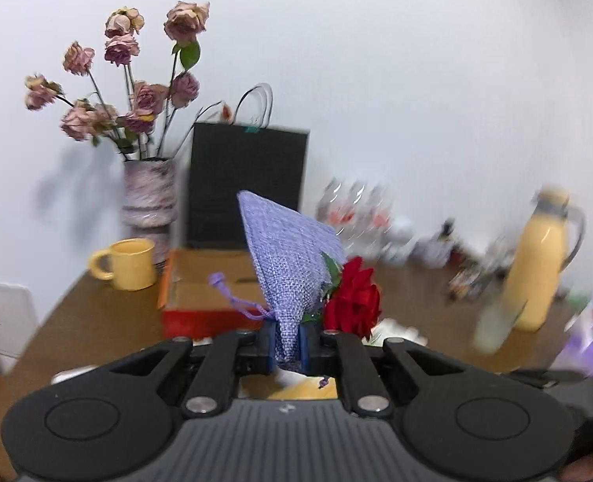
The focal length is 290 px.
> Quick one: depth of the spot at pixel (239, 73)? [inches] Reply in plain English.
Its depth is about 25.0 inches.
> Estimate the true distance between the spot at pixel (469, 407) and the spot at pixel (90, 31). [inches] Reply in plain English.
They're about 37.2 inches apart.
> Of the two, the spot at pixel (156, 102) and the spot at pixel (381, 281), which is closest to the camera? Reply in plain English.
The spot at pixel (156, 102) is the nearer one.
> What's the depth of the spot at pixel (218, 159) in this frame? [inches] Reply in plain English.
I'd estimate 23.3 inches.
> Distance from camera: which is greater, the spot at pixel (469, 407) or the spot at pixel (474, 130)? Reply in plain English.
The spot at pixel (474, 130) is further away.
